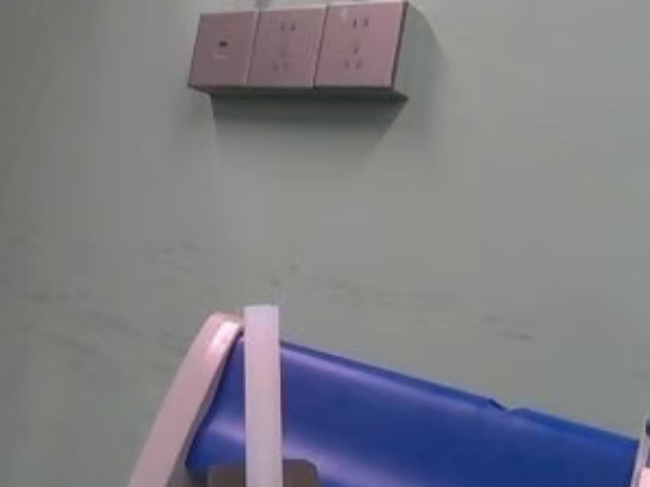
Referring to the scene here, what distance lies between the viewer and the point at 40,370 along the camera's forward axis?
106.1 centimetres

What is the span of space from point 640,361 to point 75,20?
2.664ft

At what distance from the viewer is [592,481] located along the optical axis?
317mm

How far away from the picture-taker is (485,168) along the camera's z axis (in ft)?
2.54

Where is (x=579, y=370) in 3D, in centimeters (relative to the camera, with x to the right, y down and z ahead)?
(19.7, 9.9, 71.4)

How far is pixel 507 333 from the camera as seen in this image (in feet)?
2.45

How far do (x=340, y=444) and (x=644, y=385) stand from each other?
0.40m

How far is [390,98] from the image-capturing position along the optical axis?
82.6 centimetres

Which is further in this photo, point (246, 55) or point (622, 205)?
point (246, 55)

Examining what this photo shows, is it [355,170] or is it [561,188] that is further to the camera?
[355,170]

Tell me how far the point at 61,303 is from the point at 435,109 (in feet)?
1.76

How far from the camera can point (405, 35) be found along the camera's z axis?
807 millimetres

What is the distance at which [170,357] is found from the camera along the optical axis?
946 mm

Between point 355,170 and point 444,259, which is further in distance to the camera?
point 355,170

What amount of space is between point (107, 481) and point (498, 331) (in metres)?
0.49

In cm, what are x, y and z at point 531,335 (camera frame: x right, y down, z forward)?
(16.6, 7.4, 73.7)

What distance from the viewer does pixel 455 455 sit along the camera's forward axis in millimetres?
342

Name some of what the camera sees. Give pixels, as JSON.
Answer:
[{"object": "stirring rod", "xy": [261, 385]}]
